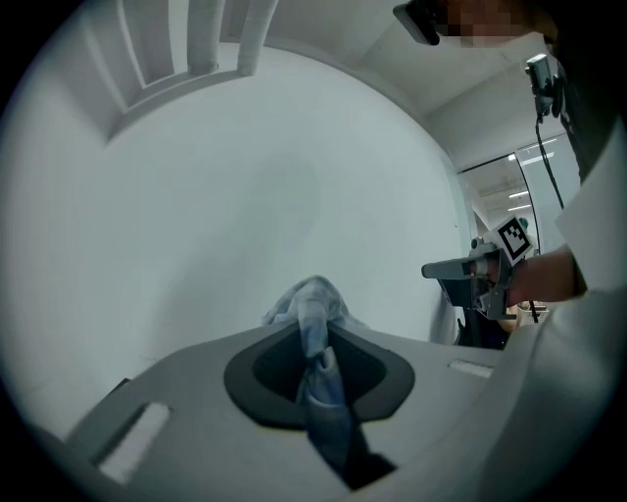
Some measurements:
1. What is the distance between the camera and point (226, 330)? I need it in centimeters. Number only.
34.0
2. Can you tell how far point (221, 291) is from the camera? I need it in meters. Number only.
0.347
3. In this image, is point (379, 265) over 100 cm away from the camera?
No.
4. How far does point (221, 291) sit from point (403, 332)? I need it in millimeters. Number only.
821
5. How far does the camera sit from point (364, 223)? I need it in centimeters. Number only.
56.4
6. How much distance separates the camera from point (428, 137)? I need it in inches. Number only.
44.1
